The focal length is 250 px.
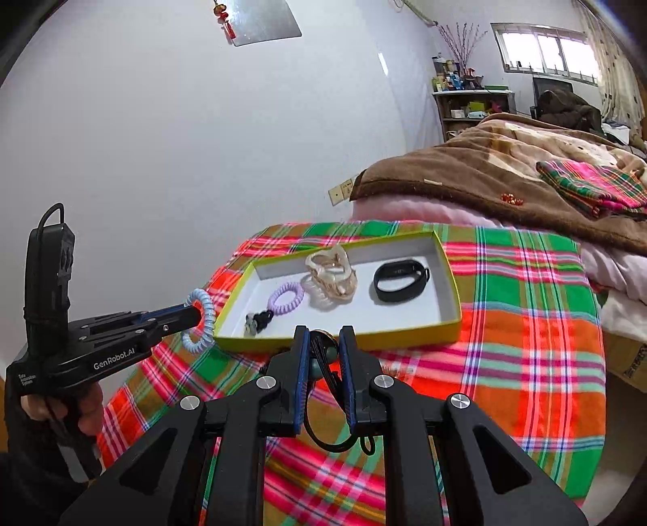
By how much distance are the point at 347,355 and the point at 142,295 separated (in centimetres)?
101.5

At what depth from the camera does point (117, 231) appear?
0.680 metres

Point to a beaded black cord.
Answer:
(321, 364)

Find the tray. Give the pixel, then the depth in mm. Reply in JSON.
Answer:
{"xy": [404, 342], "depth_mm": 212}

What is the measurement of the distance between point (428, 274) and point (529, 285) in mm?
129

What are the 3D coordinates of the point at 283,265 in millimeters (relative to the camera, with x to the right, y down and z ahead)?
(-58, -10, 377)

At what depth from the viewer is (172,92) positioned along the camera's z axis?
63.8 centimetres

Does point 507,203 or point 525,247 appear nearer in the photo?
point 525,247

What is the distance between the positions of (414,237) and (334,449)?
273 mm

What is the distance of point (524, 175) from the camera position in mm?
456

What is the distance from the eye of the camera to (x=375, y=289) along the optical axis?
279mm

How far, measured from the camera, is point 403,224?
0.385 m

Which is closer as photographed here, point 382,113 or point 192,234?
point 192,234

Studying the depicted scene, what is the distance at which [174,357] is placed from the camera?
0.303 metres

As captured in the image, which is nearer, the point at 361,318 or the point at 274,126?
the point at 361,318

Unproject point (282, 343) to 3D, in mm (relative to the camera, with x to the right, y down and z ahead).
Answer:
(-39, 72, 244)

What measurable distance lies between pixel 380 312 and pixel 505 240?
21.2 centimetres

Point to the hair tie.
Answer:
(200, 323)

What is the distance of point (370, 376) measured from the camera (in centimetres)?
8.1

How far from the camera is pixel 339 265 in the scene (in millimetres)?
315
